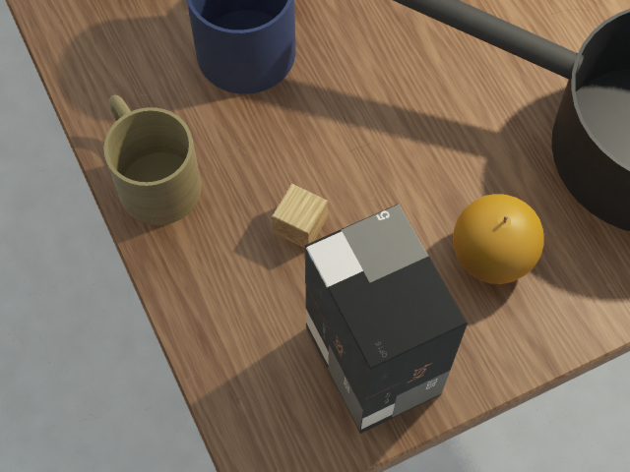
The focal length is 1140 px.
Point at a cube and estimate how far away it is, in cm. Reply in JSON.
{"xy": [299, 215], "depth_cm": 92.2}
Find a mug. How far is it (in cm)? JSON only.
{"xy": [152, 158], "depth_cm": 97.7}
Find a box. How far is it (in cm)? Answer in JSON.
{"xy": [380, 317], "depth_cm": 74.3}
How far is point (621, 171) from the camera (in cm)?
87.8
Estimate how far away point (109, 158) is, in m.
0.903
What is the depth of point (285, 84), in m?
1.012
